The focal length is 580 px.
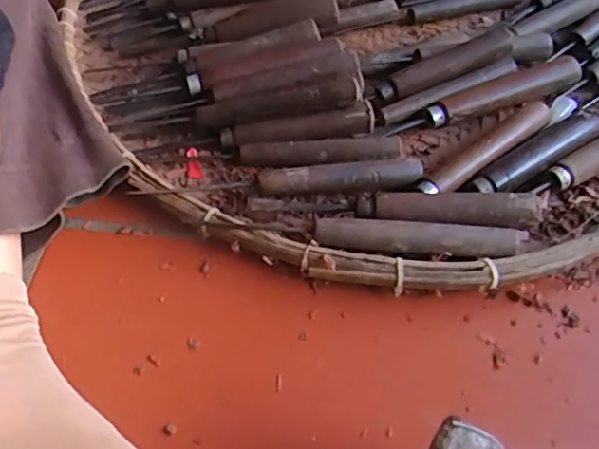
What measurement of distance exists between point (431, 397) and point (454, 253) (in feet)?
0.267

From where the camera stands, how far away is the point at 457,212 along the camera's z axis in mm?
352

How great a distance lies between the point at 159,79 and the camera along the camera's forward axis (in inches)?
17.17

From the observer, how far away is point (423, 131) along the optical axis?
422mm

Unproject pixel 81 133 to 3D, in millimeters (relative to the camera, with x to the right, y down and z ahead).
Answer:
(-143, -60, 362)

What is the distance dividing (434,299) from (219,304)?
0.413 ft

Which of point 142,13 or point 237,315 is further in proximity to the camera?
point 142,13

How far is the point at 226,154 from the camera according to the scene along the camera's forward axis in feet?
1.296

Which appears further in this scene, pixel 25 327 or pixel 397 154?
pixel 397 154

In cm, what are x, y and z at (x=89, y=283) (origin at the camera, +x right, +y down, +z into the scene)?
(-13.0, 3.6, 34.9)

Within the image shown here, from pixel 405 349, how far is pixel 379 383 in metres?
0.026

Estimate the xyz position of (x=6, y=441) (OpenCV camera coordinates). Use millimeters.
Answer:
(-122, 90, 237)

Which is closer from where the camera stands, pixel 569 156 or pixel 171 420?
pixel 171 420

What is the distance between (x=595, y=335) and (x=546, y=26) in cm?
26.9

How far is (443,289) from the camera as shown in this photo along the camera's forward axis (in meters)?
0.339

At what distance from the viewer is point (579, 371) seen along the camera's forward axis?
0.330 metres

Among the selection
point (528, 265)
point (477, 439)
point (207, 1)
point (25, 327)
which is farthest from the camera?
point (207, 1)

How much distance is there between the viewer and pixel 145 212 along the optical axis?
0.375 m

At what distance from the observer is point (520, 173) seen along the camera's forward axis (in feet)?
1.262

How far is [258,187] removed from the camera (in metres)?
0.368

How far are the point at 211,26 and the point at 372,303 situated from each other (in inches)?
10.25

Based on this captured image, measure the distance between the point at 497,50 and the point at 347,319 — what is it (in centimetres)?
23.0

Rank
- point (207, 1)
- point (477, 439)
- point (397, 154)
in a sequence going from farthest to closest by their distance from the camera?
point (207, 1) → point (397, 154) → point (477, 439)
